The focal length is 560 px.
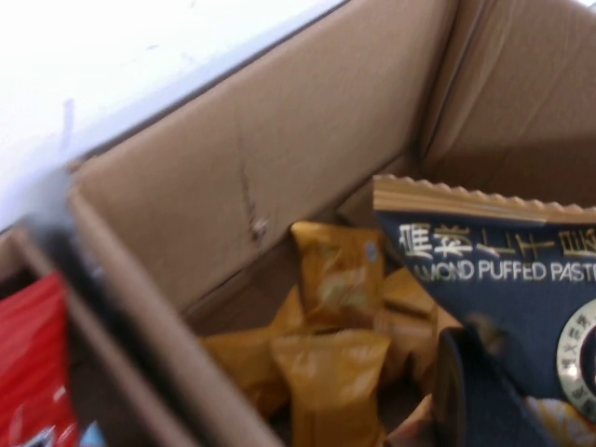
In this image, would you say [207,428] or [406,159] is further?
[406,159]

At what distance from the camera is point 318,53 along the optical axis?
26.7cm

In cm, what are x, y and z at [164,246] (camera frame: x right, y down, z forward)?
(-6.4, 0.8, 27.9)

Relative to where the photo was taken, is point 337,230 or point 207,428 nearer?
point 207,428

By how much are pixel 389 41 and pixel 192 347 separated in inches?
7.98

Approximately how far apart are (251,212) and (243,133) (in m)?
0.07

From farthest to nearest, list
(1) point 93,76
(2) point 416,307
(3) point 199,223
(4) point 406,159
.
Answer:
(4) point 406,159 → (2) point 416,307 → (3) point 199,223 → (1) point 93,76

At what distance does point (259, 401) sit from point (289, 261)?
0.11 meters

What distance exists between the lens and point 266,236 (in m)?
0.36

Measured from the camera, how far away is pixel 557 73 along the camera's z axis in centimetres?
30.6

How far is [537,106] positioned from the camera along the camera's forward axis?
0.33m

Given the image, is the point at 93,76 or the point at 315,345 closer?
the point at 93,76

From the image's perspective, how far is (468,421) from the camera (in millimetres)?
78

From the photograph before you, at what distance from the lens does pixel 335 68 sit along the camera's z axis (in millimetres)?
286

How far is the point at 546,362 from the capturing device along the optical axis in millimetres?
89

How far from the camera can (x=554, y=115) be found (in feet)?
1.07

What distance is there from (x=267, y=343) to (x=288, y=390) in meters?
0.03

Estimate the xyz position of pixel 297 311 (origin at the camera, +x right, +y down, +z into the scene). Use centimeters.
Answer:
(0.2, 5.0, 34.7)

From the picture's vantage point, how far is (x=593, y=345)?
89 millimetres

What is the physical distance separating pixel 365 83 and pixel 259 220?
0.327 feet

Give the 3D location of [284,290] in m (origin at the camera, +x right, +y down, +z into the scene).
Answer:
(-0.007, 0.039, 0.367)

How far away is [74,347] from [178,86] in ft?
0.38

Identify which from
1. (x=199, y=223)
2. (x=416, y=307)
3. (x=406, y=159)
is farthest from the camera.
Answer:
(x=406, y=159)
